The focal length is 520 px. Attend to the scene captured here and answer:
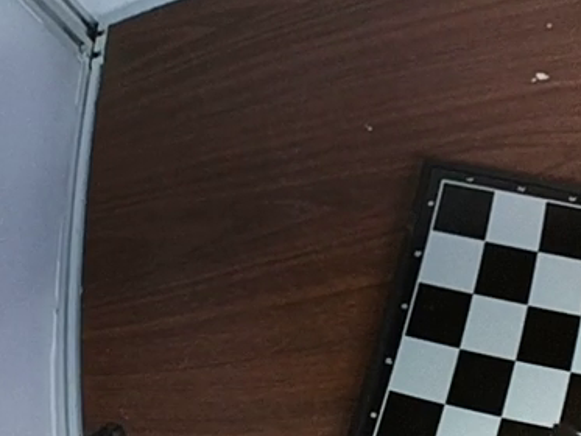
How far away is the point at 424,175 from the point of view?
1.032 feet

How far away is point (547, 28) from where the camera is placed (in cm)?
33.7

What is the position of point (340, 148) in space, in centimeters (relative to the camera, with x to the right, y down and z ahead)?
(3.4, -4.7, 35.6)

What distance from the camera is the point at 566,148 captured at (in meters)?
0.30

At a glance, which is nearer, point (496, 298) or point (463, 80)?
point (496, 298)

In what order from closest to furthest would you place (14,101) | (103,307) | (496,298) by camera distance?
1. (496,298)
2. (103,307)
3. (14,101)

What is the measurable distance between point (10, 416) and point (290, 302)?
0.23m

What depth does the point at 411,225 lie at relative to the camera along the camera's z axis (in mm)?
306

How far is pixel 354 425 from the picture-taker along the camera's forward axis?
0.28 metres

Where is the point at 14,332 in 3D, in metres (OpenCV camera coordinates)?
(-0.214, 0.090, 0.364)

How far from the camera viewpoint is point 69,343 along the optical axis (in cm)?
37.3

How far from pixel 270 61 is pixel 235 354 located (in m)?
0.22

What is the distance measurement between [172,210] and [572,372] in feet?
0.94

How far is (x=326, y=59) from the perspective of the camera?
1.266 ft

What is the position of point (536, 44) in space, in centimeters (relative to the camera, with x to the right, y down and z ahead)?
(17.7, -12.5, 33.5)

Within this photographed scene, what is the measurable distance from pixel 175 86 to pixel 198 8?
87 millimetres

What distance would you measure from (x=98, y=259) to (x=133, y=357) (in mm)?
85

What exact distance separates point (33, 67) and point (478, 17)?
0.40 metres

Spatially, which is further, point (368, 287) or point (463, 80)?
point (463, 80)

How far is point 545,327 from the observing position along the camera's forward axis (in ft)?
0.85

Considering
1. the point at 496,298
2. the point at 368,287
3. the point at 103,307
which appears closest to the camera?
the point at 496,298

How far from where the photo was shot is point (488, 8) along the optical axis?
35.8 centimetres

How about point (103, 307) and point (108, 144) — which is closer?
point (103, 307)
